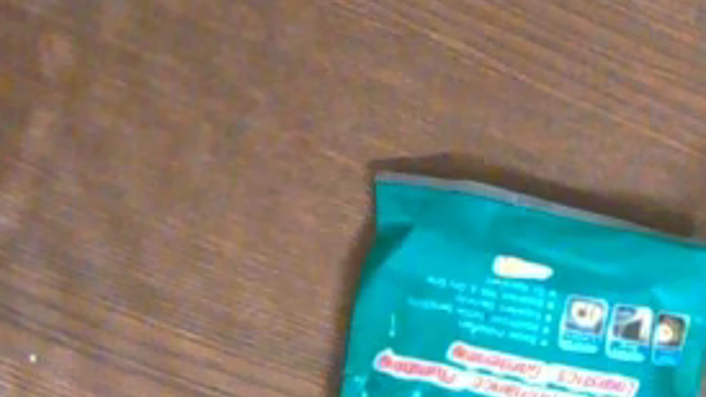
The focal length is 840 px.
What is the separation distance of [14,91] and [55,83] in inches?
0.65

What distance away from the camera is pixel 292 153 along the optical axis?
339mm

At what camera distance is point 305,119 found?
0.339m

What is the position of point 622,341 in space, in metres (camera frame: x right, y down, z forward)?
(0.100, 0.053, 0.310)

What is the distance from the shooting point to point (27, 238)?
34.0 cm

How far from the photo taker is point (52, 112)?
340 millimetres

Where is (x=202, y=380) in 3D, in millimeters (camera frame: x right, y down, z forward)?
(-58, 70, 338)

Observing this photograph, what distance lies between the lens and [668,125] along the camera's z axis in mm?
337

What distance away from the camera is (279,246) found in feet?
1.110

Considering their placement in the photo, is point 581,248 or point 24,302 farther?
point 24,302

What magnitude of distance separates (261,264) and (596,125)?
14.7 centimetres

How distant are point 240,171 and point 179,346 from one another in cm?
7.3

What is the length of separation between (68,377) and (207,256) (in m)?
0.071

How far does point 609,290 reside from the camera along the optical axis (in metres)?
0.311

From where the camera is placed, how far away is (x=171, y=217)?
33.9 cm

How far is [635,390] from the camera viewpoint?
310 millimetres

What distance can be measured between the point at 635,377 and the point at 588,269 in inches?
1.69

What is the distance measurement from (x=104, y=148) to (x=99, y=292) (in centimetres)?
5.7

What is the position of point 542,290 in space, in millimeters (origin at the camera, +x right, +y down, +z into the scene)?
(71, 34, 312)

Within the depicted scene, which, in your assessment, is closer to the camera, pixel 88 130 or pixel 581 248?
pixel 581 248
